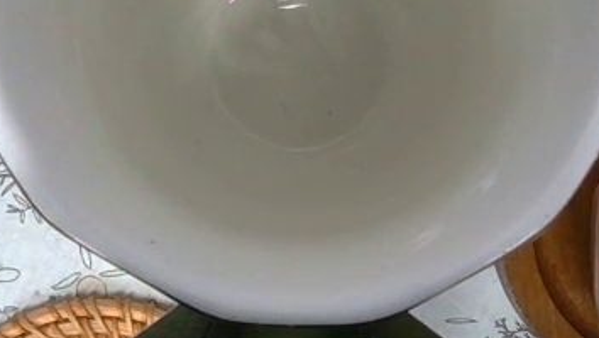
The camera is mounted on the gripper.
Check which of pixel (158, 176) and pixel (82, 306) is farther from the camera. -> pixel (82, 306)
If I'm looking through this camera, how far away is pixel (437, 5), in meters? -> 0.109
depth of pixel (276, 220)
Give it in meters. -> 0.099
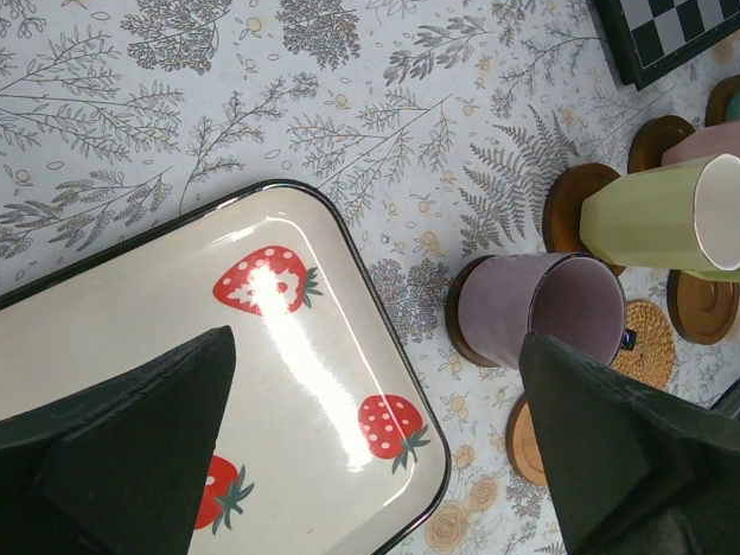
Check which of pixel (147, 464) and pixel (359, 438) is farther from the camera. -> pixel (359, 438)
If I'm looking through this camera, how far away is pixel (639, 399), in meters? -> 0.091
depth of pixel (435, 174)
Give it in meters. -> 0.390
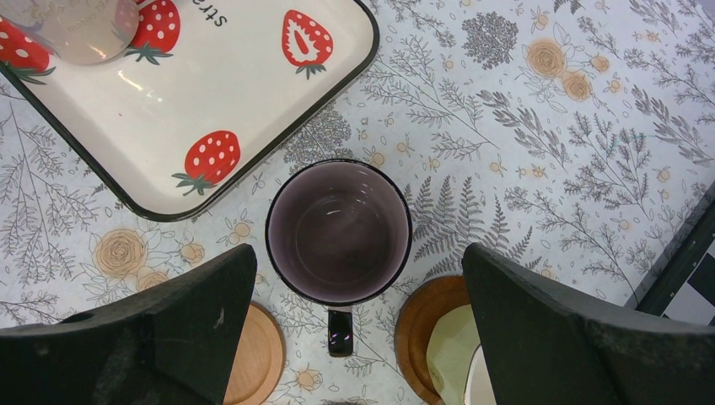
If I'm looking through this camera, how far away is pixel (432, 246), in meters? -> 0.320
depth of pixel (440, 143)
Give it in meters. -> 0.336
